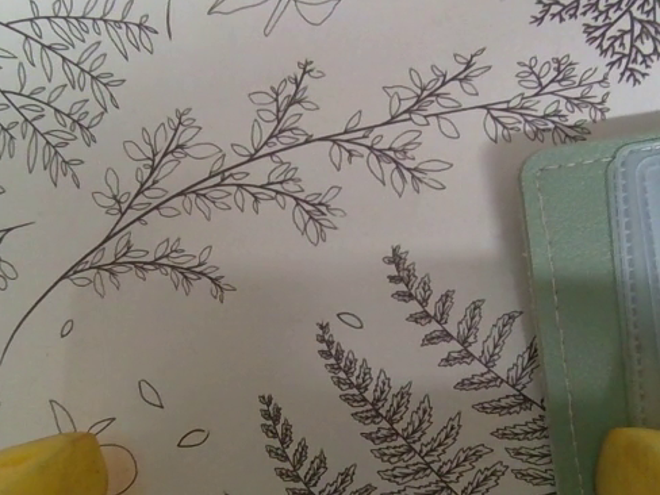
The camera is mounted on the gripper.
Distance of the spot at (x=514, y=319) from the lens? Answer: 10 centimeters
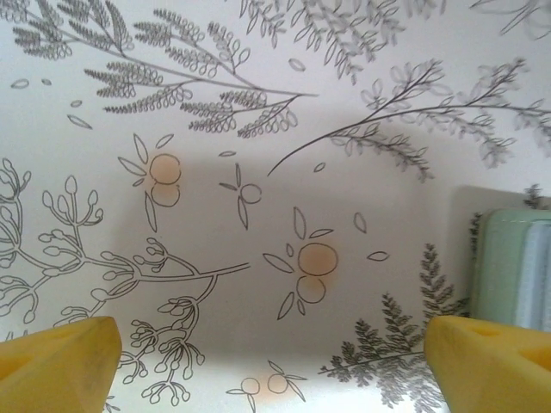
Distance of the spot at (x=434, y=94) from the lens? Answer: 11 centimeters
